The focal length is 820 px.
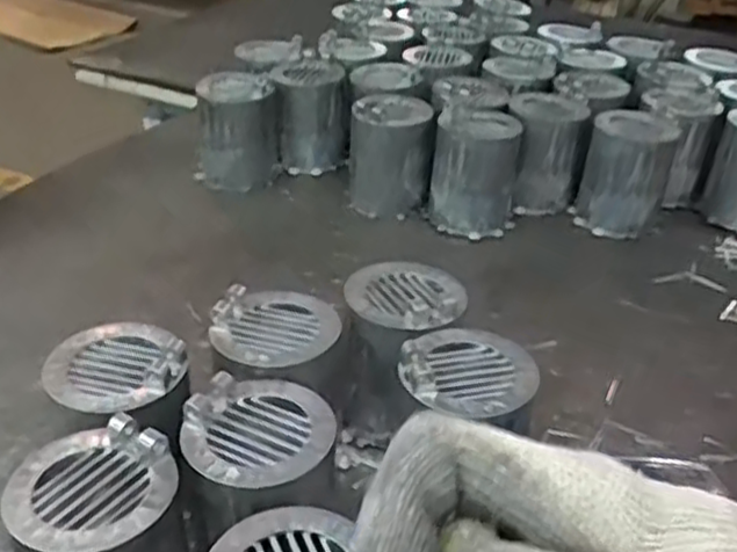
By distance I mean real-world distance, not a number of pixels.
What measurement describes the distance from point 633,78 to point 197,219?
57.5cm

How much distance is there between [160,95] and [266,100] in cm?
40.5

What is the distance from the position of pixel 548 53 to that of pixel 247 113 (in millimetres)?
408

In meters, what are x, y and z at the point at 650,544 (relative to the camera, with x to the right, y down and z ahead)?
(0.075, 0.072, 0.220)

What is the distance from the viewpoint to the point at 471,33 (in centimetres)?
119.1

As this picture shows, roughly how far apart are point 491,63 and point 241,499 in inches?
30.80

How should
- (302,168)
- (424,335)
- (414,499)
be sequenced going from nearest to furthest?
1. (414,499)
2. (424,335)
3. (302,168)

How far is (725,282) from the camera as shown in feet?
2.801

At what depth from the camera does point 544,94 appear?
38.71 inches

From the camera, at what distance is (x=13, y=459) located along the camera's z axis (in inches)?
23.74

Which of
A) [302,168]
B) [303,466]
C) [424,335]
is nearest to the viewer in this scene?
[303,466]

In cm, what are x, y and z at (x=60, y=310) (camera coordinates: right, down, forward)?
(-28.4, 3.2, 75.6)

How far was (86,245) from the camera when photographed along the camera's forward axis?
0.825m

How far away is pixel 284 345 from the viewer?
0.545 metres

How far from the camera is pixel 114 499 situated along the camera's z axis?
42.9 centimetres

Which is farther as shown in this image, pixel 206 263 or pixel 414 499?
pixel 206 263

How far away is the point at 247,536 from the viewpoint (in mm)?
406

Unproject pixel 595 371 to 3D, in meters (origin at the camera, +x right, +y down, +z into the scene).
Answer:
(0.192, 0.081, 0.696)

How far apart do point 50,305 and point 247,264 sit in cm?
19.0

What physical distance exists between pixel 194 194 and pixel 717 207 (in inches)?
24.06

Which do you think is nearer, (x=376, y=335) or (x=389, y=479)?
(x=389, y=479)

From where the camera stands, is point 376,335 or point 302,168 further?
point 302,168

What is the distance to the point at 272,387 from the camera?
0.503 meters
